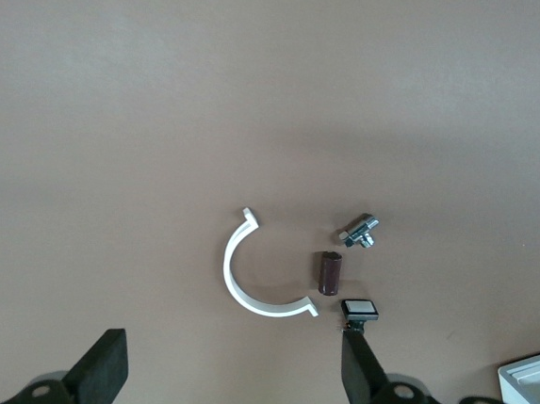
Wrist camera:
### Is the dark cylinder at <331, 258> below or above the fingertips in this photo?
Above.

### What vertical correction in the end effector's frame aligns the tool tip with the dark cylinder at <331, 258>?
Down by 36 millimetres.

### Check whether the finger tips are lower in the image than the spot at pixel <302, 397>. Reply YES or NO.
NO.

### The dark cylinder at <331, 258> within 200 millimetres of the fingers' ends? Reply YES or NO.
NO.

